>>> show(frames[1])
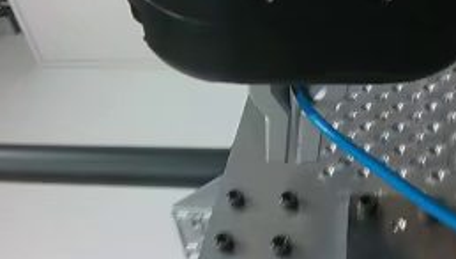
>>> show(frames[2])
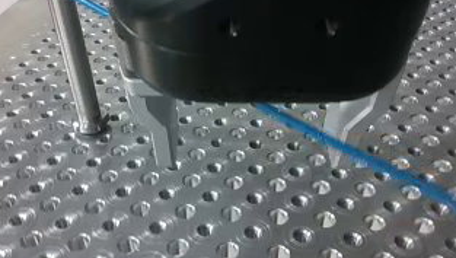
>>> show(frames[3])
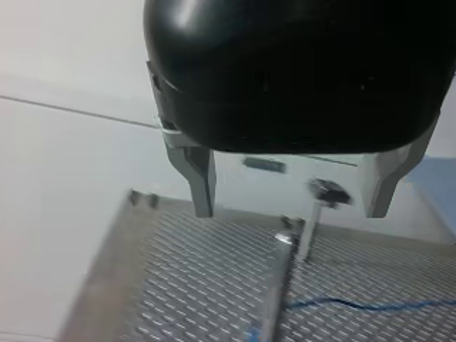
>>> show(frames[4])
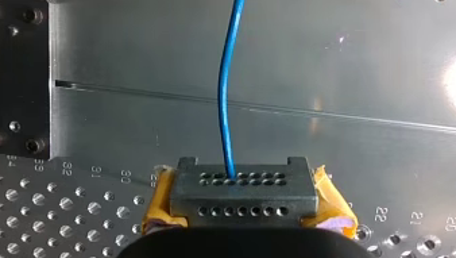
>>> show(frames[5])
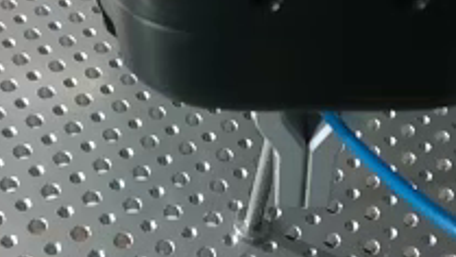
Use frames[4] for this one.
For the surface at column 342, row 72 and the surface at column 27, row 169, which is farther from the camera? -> surface at column 27, row 169
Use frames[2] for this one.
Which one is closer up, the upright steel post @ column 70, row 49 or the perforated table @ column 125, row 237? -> perforated table
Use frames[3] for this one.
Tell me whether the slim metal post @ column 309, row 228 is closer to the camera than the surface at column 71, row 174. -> yes
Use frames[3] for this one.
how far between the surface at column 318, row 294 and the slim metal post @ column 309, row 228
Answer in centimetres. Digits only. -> 10.0
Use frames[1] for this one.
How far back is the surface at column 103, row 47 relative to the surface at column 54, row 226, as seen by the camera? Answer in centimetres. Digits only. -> 43.7
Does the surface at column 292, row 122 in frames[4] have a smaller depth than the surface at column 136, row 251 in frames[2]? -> no
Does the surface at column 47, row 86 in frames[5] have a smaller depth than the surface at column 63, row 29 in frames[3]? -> yes
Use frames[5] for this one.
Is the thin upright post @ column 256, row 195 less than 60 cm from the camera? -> yes
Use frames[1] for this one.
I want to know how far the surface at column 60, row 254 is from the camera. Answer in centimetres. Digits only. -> 118.3
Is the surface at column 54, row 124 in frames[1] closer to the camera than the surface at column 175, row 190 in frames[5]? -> no
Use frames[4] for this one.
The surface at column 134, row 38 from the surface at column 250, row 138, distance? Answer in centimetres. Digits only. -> 9.1
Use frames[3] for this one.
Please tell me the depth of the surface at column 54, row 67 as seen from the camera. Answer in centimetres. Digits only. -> 110.0
